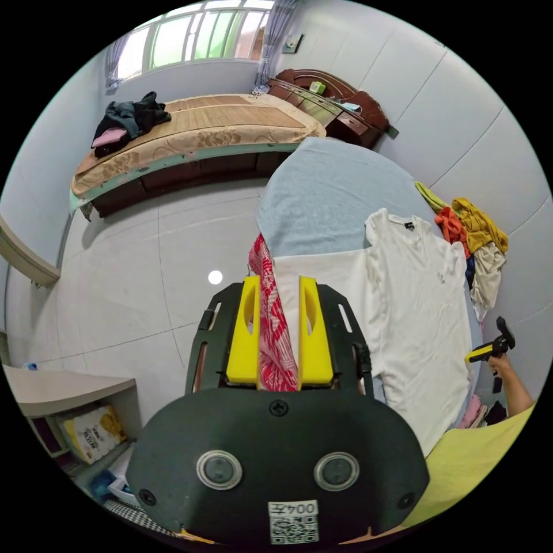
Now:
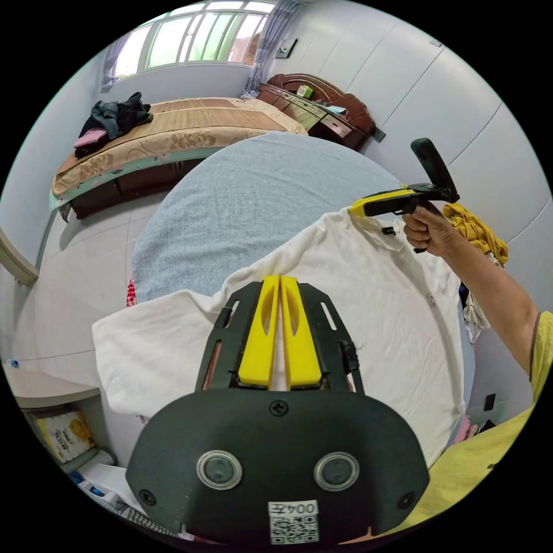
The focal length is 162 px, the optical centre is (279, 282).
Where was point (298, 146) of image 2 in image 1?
[338, 154]
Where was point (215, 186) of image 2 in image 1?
[300, 192]
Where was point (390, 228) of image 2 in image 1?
[410, 223]
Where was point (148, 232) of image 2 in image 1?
[268, 223]
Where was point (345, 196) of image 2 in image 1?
[378, 199]
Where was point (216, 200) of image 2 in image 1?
[305, 204]
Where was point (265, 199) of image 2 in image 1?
[333, 203]
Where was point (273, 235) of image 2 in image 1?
[345, 230]
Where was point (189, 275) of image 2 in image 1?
[307, 253]
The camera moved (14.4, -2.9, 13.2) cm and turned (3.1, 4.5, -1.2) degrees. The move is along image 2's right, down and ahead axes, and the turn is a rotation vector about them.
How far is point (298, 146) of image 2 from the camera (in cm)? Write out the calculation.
Same point in image 1: (338, 154)
Lens distortion: too large to triangulate
Depth ≈ 44.2 cm
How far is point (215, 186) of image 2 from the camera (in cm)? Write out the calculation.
Same point in image 1: (300, 192)
Lens distortion: too large to triangulate
Depth ≈ 25.5 cm
